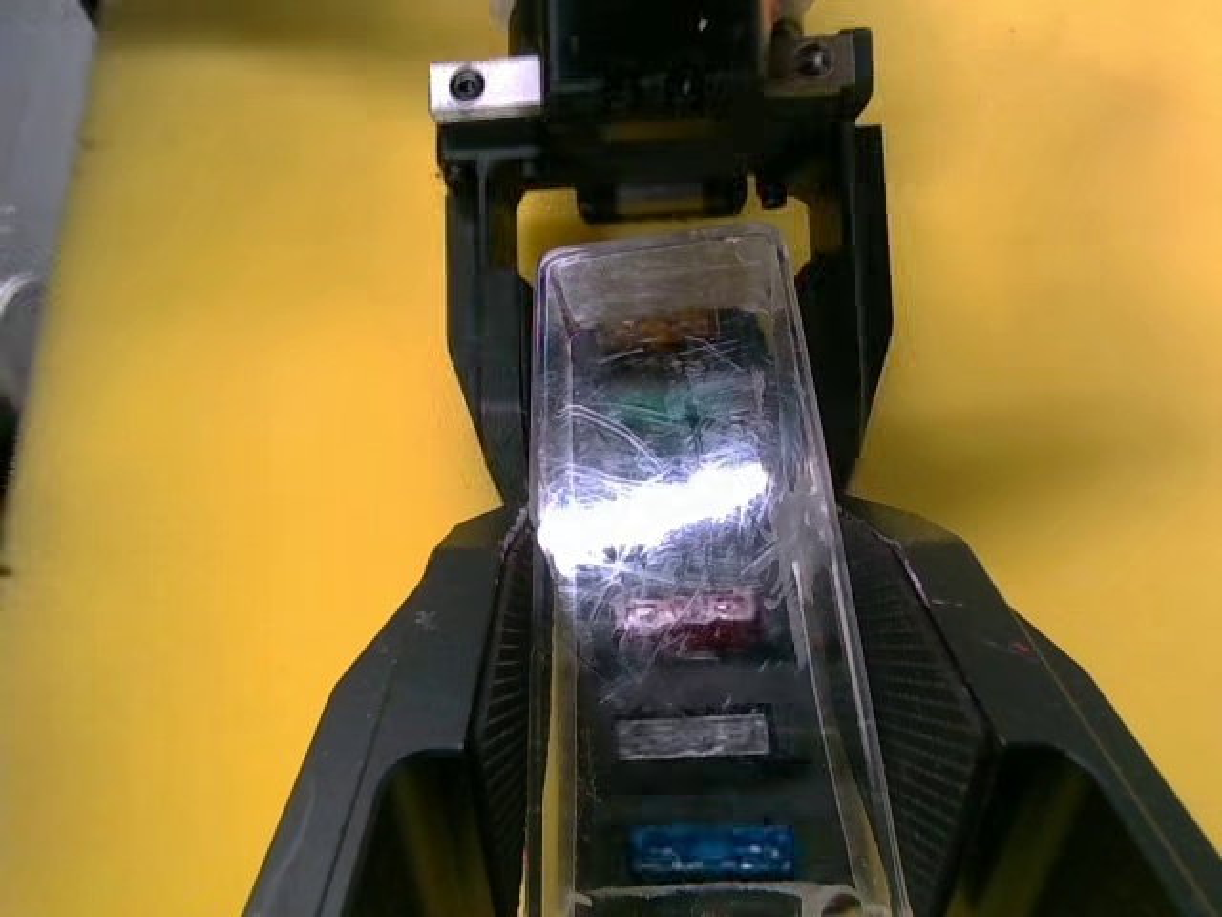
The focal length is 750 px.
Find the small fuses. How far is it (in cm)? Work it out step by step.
Position in the image: (695, 736)
Endpoints: (615, 741), (768, 734)
Apparent span = sqrt((768 - 615)**2 + (741 - 734)**2) = 153 px
True span ~ 1.6 cm
Depth = focal length * true span / apparent span = 750 * 1.6 / 153 = 7.8 cm
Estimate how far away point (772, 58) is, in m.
0.115
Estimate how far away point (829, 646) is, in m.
0.082
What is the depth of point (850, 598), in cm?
8.5
